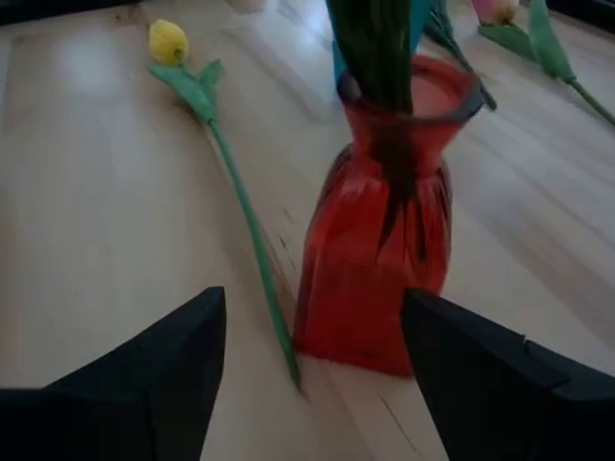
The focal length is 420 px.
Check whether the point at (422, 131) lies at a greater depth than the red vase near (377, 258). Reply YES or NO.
NO.

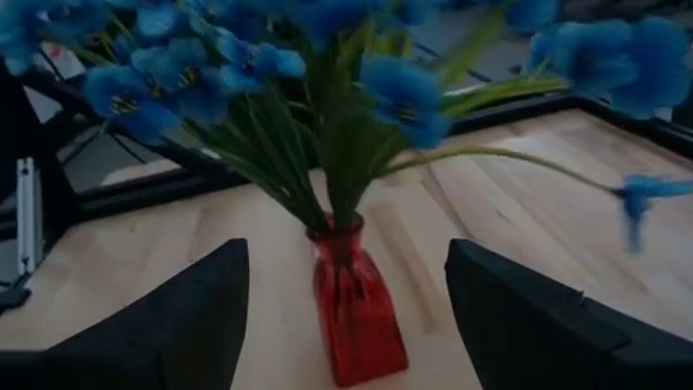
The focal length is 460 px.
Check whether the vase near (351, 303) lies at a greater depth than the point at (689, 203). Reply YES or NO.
NO.

